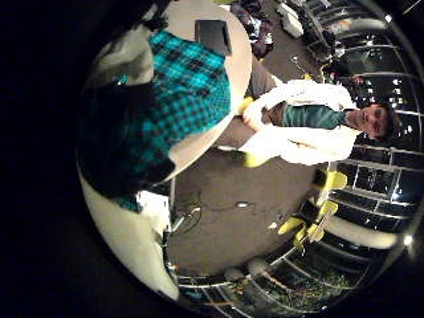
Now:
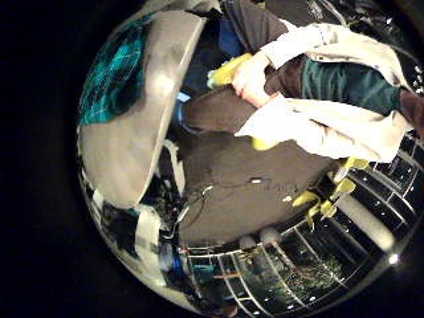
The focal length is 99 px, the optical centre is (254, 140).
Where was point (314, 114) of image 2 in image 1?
[290, 136]
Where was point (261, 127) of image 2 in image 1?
[258, 144]
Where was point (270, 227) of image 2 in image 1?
[258, 258]
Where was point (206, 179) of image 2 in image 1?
[194, 199]
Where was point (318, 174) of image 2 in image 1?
[300, 200]
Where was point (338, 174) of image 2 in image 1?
[319, 197]
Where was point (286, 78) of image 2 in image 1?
[274, 116]
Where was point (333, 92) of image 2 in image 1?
[300, 122]
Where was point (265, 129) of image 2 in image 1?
[260, 145]
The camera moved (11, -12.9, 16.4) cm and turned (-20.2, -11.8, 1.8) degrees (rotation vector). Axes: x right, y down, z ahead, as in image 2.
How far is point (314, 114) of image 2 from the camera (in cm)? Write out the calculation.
In image 1: (290, 136)
Lens distortion: too large to triangulate
Depth: about 27.5 cm
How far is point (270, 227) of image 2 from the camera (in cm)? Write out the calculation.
In image 1: (258, 258)
Lens distortion: too large to triangulate
Depth: about 219.8 cm
